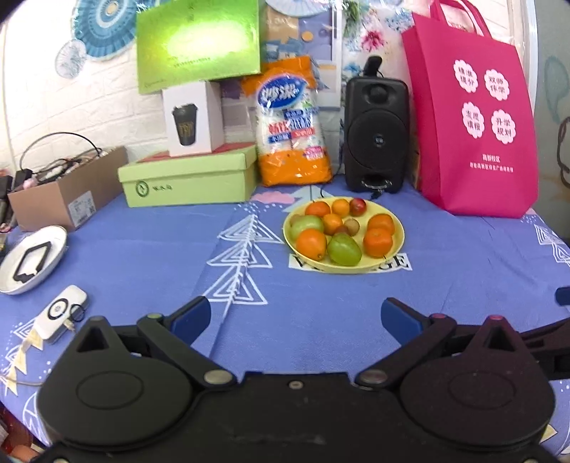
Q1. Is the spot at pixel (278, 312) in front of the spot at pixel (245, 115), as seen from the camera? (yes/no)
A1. Yes.

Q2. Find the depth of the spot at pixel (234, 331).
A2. Looks like 261 mm.

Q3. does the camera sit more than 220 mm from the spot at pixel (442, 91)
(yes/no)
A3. Yes.

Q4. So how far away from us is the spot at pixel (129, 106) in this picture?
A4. Estimated at 531 mm.

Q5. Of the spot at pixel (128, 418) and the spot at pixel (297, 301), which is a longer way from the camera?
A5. The spot at pixel (297, 301).

